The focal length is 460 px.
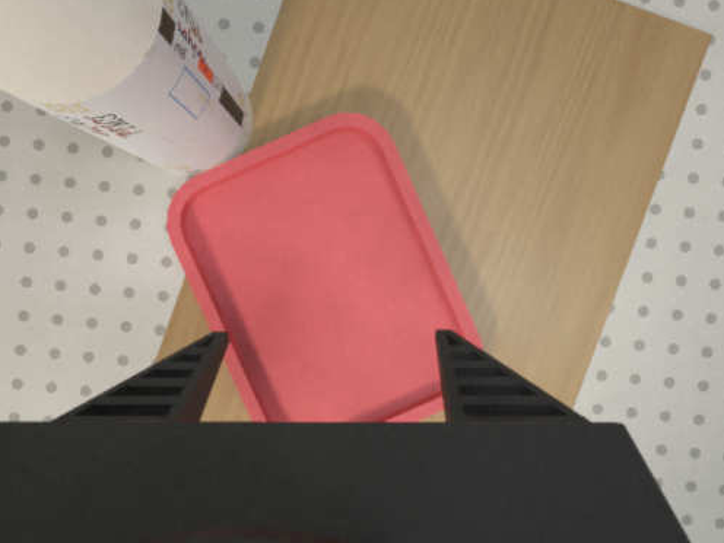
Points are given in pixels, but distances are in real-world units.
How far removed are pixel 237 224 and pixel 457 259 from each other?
12.1 cm

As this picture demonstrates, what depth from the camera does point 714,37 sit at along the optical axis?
9.98 inches

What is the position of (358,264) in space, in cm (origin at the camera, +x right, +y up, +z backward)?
(-0.2, 0.4, -25.0)

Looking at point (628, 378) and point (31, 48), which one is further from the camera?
point (628, 378)

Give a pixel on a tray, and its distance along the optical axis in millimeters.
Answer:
(321, 276), 250 millimeters

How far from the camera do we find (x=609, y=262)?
25.4 cm

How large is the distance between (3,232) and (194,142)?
13.9 cm

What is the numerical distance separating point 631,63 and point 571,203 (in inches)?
3.24

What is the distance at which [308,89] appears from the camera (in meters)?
0.25

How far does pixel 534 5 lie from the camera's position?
252mm

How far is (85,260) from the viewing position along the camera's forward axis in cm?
25.4

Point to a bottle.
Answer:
(123, 73)

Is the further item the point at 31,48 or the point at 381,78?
the point at 381,78

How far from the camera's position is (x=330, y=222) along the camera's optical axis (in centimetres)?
25.0

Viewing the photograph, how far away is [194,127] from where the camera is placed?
0.624 feet

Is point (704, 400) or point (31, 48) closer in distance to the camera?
point (31, 48)

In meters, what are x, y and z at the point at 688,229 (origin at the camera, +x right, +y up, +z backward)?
(0.179, 0.023, -0.255)

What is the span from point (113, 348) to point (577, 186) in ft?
0.88

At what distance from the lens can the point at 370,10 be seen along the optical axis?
9.89 inches
